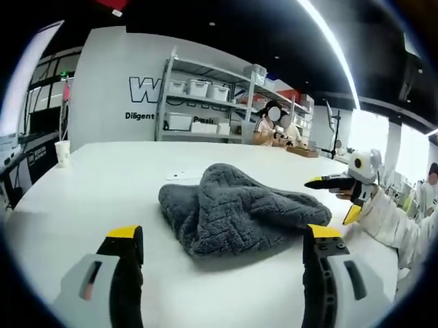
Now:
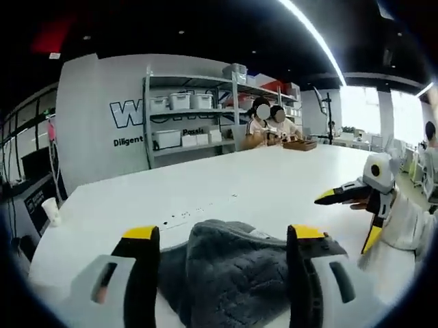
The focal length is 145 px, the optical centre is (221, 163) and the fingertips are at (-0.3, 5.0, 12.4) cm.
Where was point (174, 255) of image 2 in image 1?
[184, 190]
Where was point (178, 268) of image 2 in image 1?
[188, 198]
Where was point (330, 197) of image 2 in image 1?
[318, 182]
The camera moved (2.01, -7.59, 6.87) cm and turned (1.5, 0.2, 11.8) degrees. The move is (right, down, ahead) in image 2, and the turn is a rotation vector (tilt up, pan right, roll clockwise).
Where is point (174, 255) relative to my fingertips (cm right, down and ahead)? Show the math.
Match in image 1: (184, 190)
Lens distortion: too large to triangulate
Estimated depth ≈ 18.3 cm
Right of the camera ≈ -7.4 cm
Down from the camera ≈ 14.3 cm
From the fingertips = (right, down, depth) - fingertips = (-7.4, 14.3, 18.3) - (-0.3, 5.0, 12.4) = (-7.1, 9.3, 5.9) cm
Between the fingers? no
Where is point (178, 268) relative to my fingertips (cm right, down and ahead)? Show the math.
Match in image 1: (188, 198)
Lens distortion: too large to triangulate
Estimated depth ≈ 16.1 cm
Right of the camera ≈ -6.2 cm
Down from the camera ≈ 14.9 cm
From the fingertips = (right, down, depth) - fingertips = (-6.2, 14.9, 16.1) - (-0.3, 5.0, 12.4) = (-5.9, 9.9, 3.7) cm
Between the fingers? no
